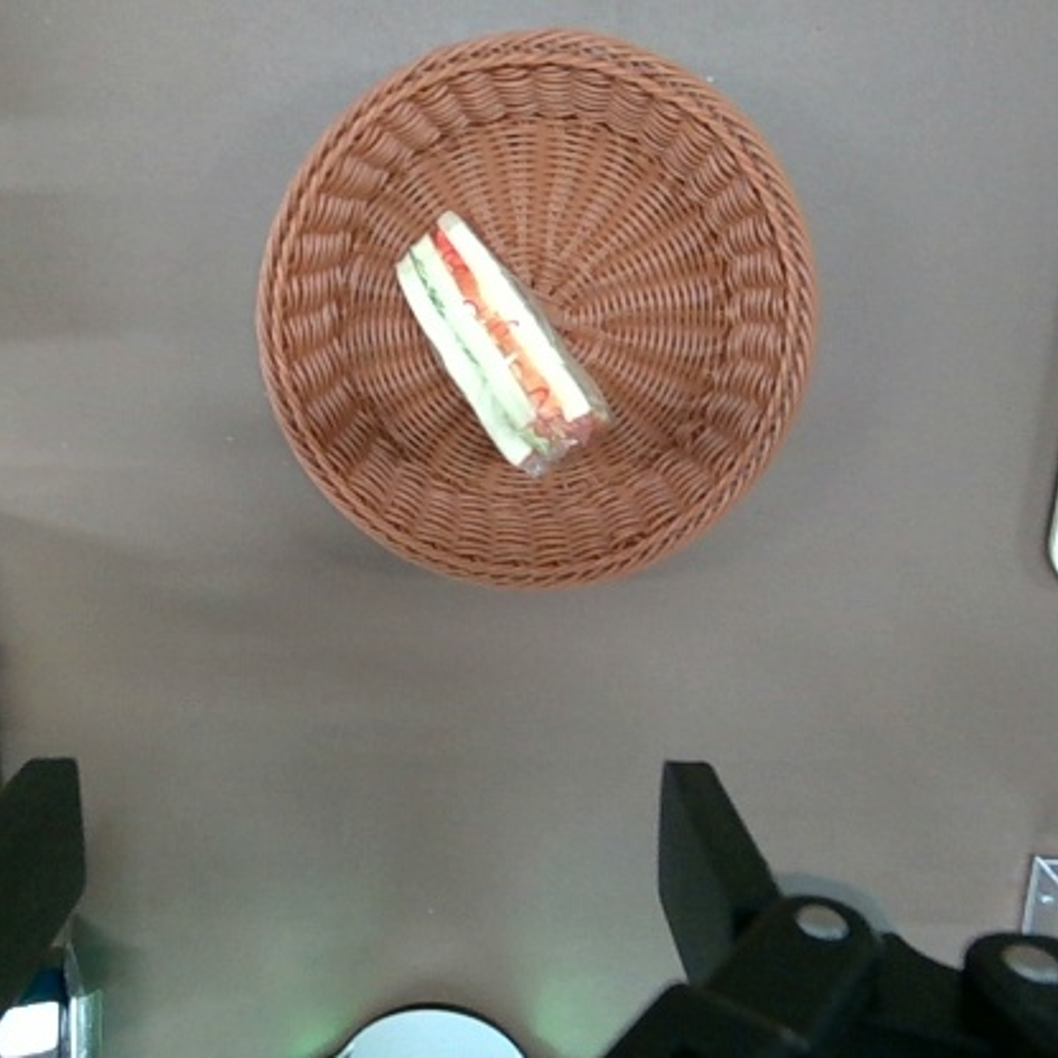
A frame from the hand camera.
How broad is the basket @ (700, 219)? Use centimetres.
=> Approximately 29.1 centimetres.
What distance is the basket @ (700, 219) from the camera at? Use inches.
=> Approximately 21.2 inches.
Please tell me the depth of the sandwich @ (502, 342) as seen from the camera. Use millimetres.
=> Approximately 481 millimetres.
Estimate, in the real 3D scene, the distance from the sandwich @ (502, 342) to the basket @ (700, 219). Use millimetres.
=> Approximately 146 millimetres.
